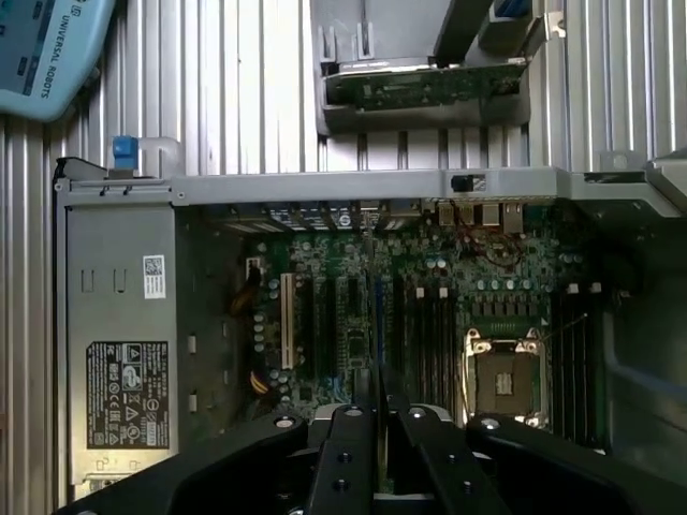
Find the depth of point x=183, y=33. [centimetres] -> 42.2 centimeters.
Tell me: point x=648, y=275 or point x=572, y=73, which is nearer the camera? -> Point x=648, y=275.
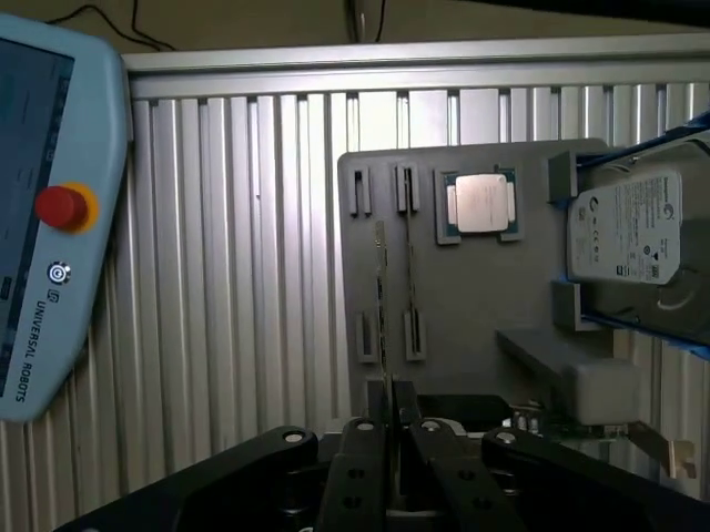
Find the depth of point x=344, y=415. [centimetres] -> 35.5 centimeters.
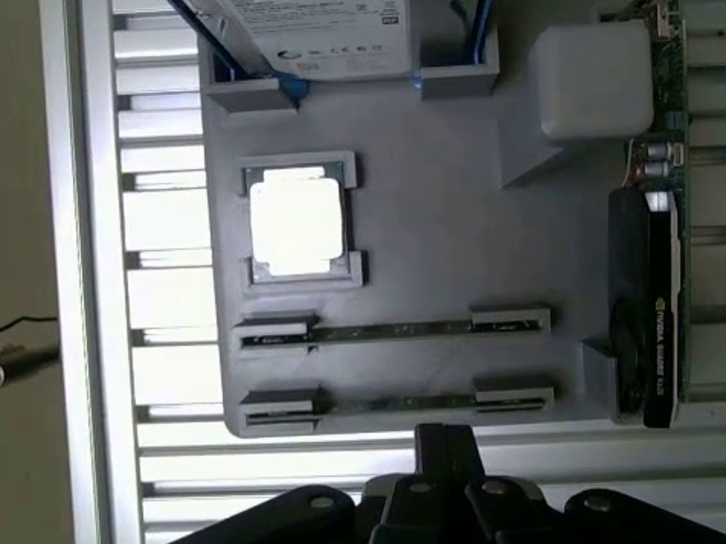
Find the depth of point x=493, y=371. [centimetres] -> 28.8 centimeters.
